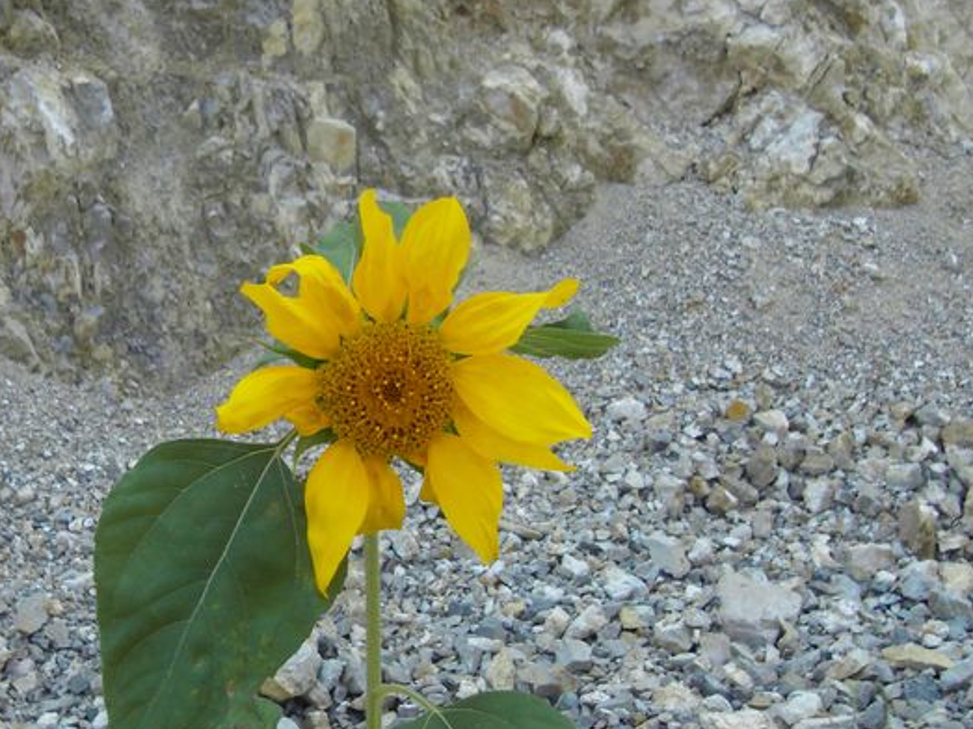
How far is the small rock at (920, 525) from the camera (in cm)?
230.0
